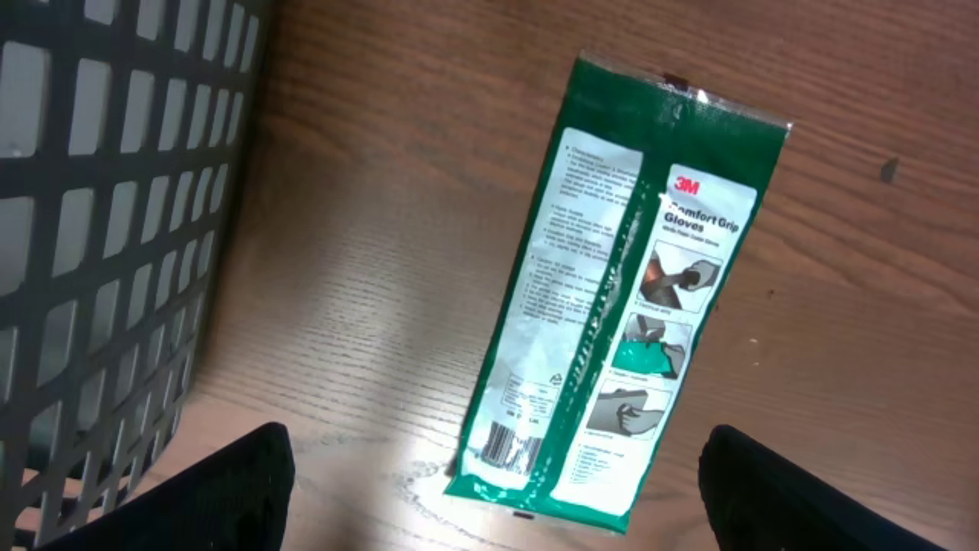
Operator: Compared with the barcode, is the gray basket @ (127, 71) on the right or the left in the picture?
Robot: left
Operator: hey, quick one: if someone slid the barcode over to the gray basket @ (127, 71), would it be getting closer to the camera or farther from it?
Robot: closer
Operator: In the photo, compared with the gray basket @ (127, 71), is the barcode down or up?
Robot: down
